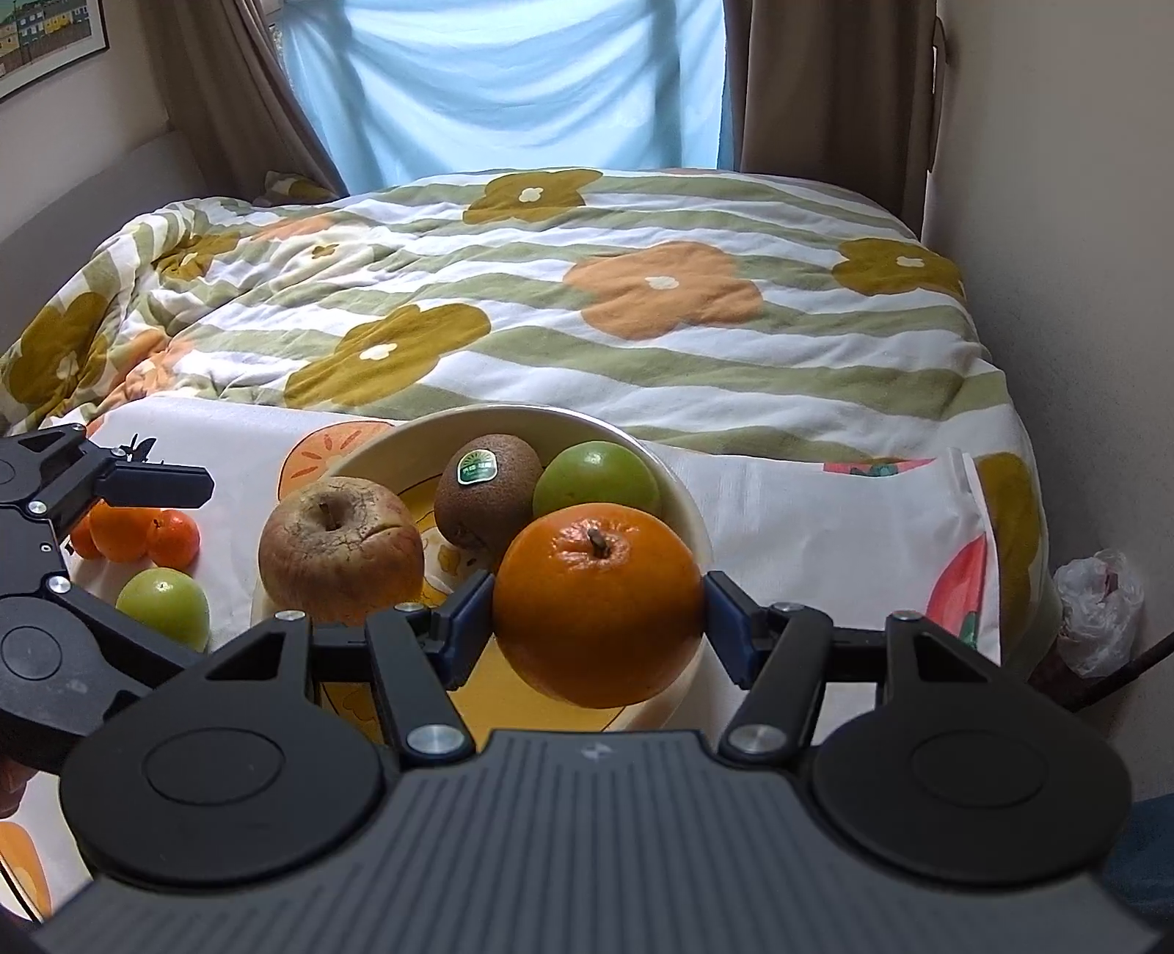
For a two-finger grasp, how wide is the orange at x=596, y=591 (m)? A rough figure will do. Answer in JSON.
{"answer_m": 0.05}
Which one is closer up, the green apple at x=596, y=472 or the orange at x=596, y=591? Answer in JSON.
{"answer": "orange"}
